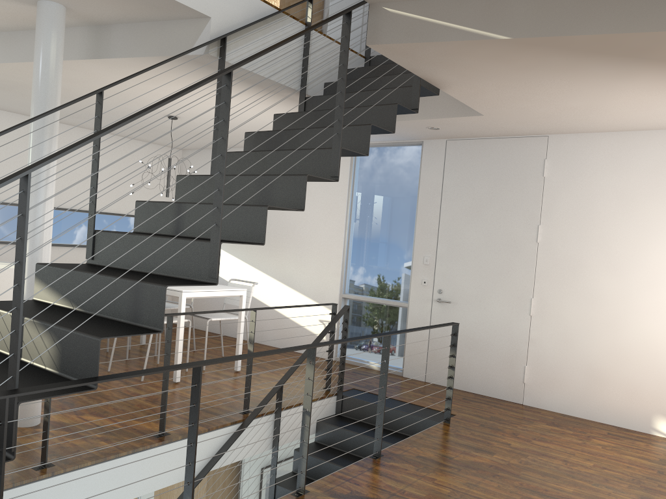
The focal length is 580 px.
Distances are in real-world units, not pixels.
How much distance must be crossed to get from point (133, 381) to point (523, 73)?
11.4 feet

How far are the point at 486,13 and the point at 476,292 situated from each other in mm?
2723

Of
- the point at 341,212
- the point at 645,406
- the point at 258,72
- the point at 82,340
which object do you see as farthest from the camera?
the point at 341,212

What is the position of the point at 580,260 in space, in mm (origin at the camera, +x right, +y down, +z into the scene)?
(1918, -34, 4469)

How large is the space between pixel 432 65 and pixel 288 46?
1087 mm

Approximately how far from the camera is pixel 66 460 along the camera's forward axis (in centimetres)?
288

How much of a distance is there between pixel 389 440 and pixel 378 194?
8.14 ft

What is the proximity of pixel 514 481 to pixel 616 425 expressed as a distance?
1664 mm

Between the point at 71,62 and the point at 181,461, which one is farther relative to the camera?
the point at 71,62

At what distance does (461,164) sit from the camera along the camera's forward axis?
16.6 ft

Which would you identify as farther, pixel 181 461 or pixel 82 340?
pixel 181 461

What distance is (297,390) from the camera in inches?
180

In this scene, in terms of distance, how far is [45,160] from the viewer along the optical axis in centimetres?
167

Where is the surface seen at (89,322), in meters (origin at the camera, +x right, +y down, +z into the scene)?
(-0.90, 0.21, 2.12)

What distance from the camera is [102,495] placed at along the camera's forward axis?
2.96 m

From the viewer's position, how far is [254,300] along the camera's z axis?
21.3 ft

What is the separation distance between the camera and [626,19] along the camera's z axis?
248 centimetres

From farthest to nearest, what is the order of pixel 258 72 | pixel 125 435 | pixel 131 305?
pixel 258 72 > pixel 125 435 > pixel 131 305

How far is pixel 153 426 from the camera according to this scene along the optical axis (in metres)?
3.48

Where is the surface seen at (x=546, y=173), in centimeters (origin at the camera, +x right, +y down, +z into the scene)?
(171, -74, 464)

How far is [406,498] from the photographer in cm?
277

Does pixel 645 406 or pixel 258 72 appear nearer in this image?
pixel 258 72

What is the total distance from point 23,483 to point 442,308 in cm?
352
